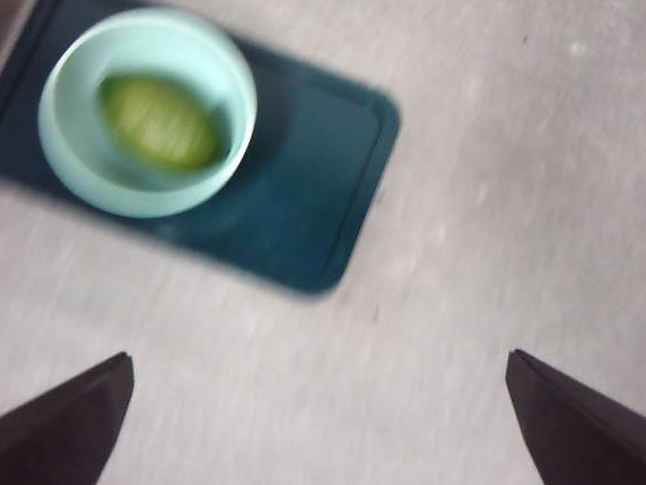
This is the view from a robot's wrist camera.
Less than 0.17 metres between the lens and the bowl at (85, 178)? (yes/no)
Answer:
no
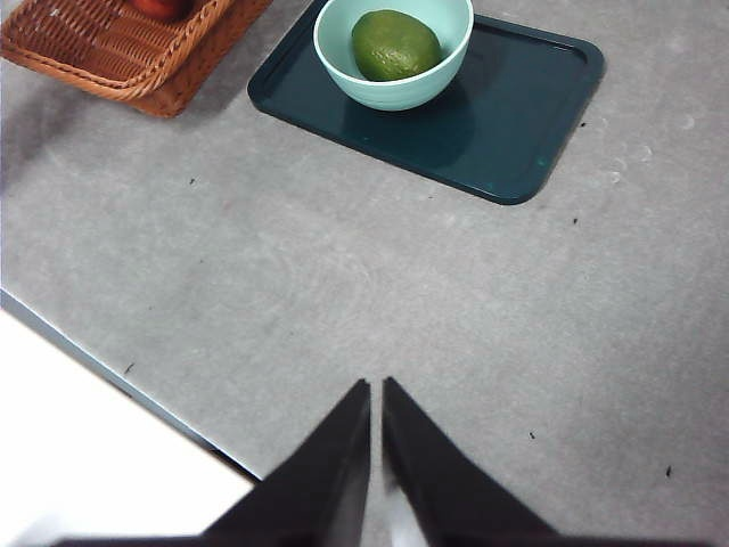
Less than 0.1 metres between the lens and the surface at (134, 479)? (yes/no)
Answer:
no
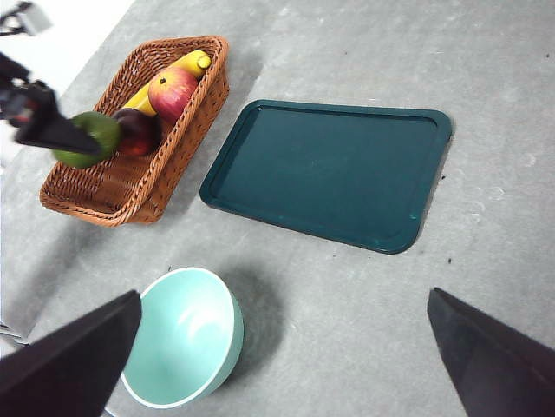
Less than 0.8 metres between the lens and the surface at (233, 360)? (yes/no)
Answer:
yes
